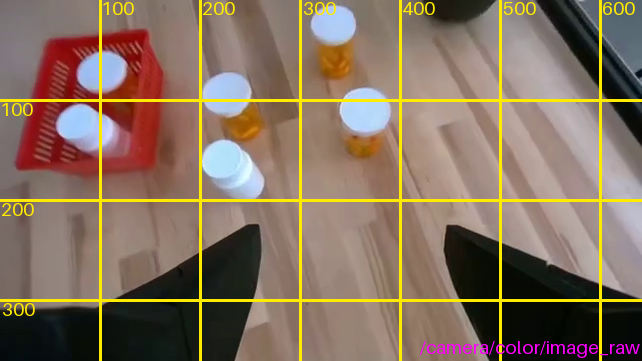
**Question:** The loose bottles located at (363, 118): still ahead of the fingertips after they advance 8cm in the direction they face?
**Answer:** yes

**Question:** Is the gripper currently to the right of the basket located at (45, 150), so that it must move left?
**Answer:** yes

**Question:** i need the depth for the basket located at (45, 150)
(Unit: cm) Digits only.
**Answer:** 32

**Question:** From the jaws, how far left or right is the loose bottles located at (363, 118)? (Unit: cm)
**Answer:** 2 right

